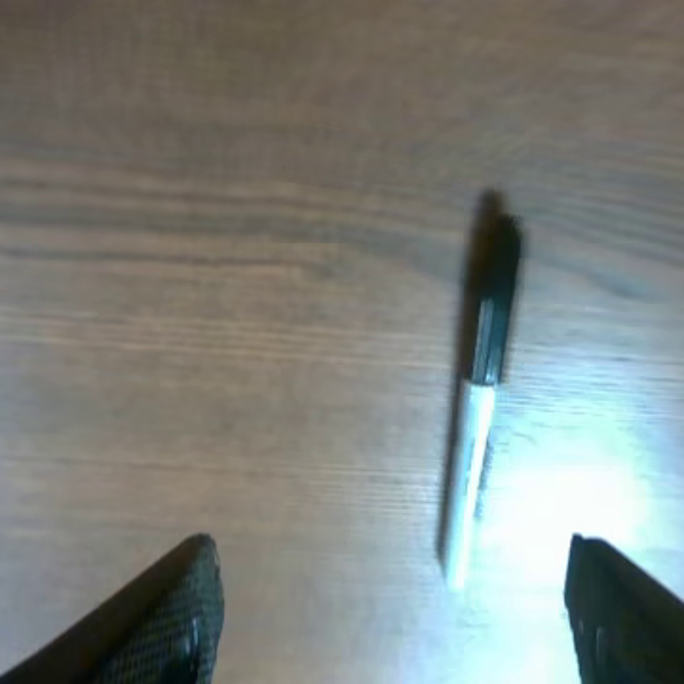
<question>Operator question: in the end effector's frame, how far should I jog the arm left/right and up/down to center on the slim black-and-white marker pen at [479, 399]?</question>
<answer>right 2.5 cm; down 2.7 cm</answer>
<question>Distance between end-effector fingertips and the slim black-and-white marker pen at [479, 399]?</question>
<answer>10.4 cm</answer>
